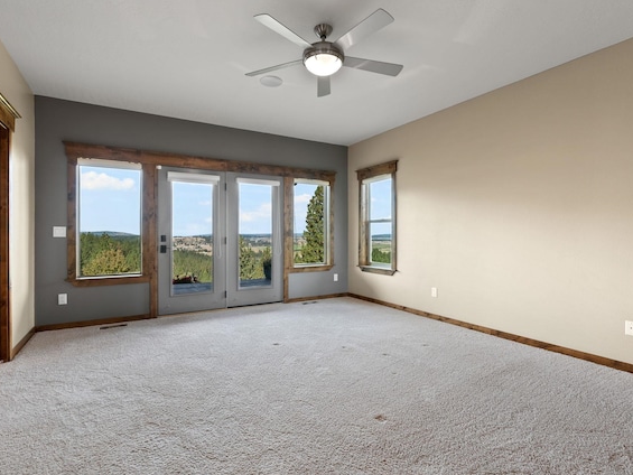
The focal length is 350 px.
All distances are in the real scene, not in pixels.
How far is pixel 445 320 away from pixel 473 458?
288 centimetres

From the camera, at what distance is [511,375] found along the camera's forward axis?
9.20ft

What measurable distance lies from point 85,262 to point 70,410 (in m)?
2.60

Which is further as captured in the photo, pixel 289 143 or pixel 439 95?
pixel 289 143

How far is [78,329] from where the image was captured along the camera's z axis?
13.5 feet

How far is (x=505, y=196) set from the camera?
3859mm

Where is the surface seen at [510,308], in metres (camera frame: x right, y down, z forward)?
(2.08, 0.76, 3.81)

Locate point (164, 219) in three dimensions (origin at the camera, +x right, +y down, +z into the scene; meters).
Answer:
(-2.04, -0.25, 4.74)

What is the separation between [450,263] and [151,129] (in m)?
4.29

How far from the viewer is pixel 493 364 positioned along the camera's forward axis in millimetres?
3045

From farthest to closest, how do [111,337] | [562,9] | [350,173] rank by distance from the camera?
[350,173] → [111,337] → [562,9]

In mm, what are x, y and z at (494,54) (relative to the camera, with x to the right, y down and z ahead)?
(1577, -1621, 3144)

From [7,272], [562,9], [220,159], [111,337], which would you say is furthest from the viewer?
[220,159]

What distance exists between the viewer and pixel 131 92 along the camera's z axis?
3.98 metres

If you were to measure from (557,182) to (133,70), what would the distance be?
4.23 metres

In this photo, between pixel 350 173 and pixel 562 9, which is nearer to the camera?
pixel 562 9

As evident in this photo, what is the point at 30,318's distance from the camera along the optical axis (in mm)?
3871

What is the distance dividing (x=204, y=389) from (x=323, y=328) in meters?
1.84

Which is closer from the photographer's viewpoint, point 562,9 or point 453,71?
point 562,9

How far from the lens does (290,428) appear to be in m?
2.02

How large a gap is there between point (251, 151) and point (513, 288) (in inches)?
156

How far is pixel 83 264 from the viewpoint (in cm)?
433

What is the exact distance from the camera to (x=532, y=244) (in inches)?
142
